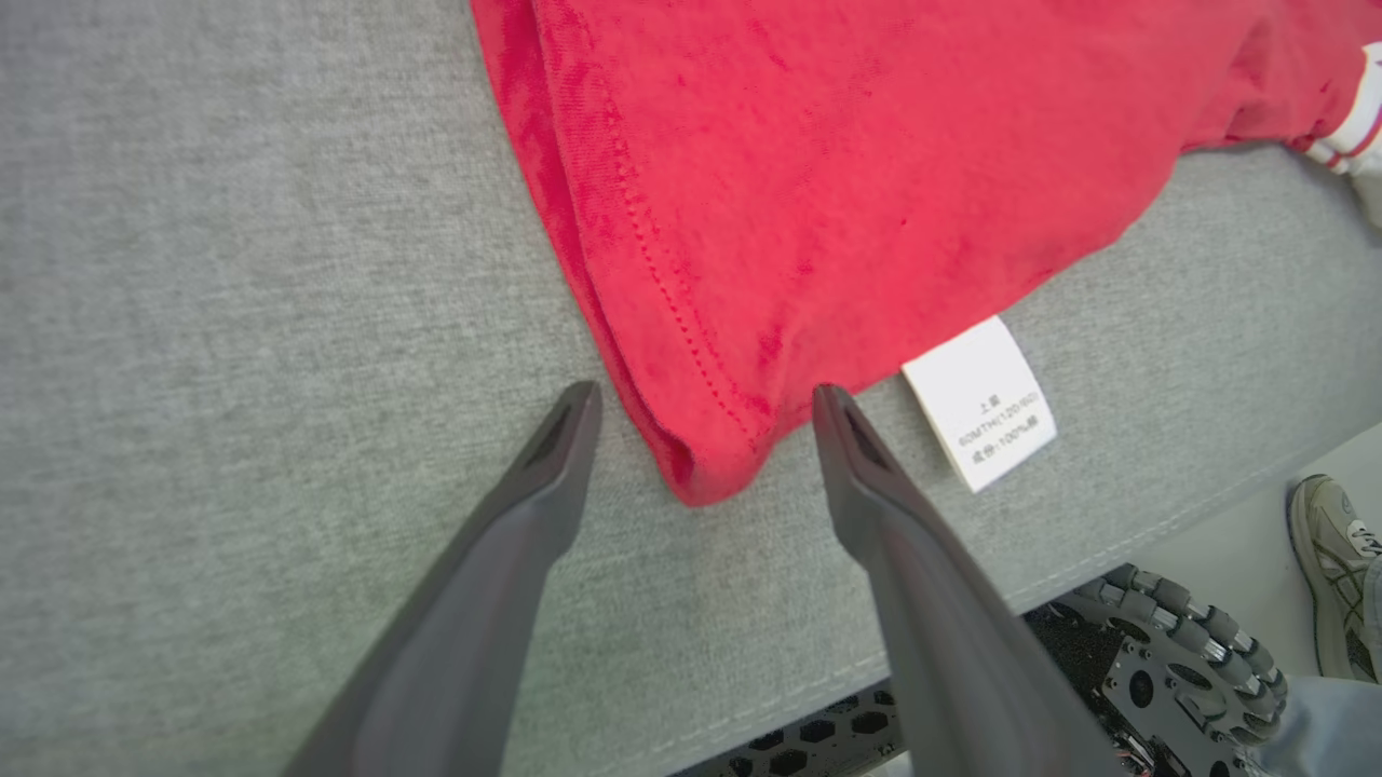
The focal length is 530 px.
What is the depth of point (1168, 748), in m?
0.34
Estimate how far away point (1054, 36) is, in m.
0.14
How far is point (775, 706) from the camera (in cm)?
11.3
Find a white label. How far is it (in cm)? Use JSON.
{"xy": [980, 403], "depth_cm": 11.7}
